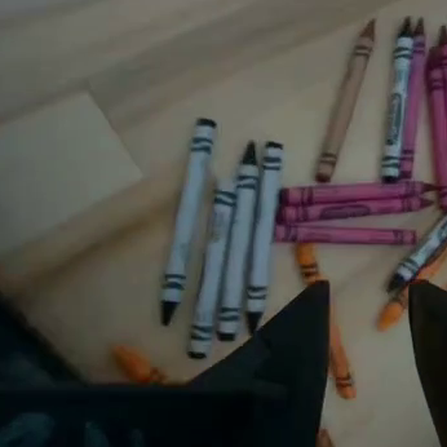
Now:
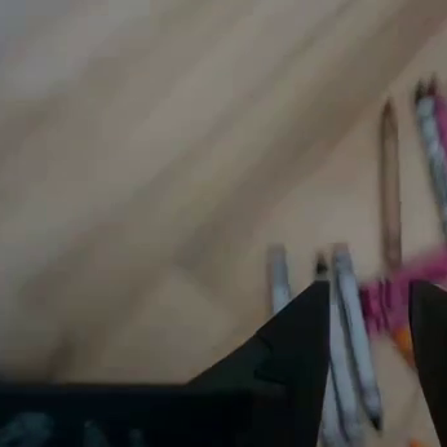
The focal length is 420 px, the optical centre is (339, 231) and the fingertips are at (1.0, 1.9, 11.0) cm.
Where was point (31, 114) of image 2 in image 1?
out of view
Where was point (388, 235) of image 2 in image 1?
[326, 149]
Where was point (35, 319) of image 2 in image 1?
out of view
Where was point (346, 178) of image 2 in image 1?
[305, 78]
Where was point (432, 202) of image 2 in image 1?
[380, 134]
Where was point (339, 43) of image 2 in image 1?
out of view
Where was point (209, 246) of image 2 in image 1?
[134, 87]
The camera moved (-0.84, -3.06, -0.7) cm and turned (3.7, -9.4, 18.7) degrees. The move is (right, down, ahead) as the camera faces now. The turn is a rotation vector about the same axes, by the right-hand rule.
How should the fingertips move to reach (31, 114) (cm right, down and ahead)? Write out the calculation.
Same point in image 1: out of view, so can't triangulate
Depth ≈ 19.0 cm
Right of the camera ≈ -14.1 cm
Down from the camera ≈ -5.4 cm
From the fingertips = (right, down, depth) - fingertips = (-14.1, -5.4, 19.0) - (1.0, 1.9, 11.0) = (-15.1, -7.3, 8.0) cm
If I closed now, would that point be between the fingertips? no
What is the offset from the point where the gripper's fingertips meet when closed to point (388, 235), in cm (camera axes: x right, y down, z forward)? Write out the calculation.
Same point in image 1: (326, 149)
Lens distortion: small
With the camera's turn undone = (326, 149) rotated by (-3.7, 9.4, -18.7) degrees = (373, 173)
Disparity in y = 173 - 235 = -62 px
Pixels from centre = 173 - 231 = -58 px
Depth = (focal length × move down - pixels from centre × move ahead) / disparity = (420 × (-3.06) - (-58) × (-0.7)) / (-62) = (-1285.2 - 40.6) / (-62) = -1325.8 / (-62) = 21.4 cm
Right of the camera = (x - centre x) × depth / focal length = (388 - 339) × 21.4 / 420 = 2.5 cm
Down from the camera = (y - centre y) × depth / focal length = (235 - 231) × 21.4 / 420 = 0.2 cm
From the fingertips = (right, down, depth) - fingertips = (2.5, 0.2, 21.4) - (1.0, 1.9, 11.0) = (1.5, -1.7, 10.4) cm
If I closed now, would that point be between the fingertips? no
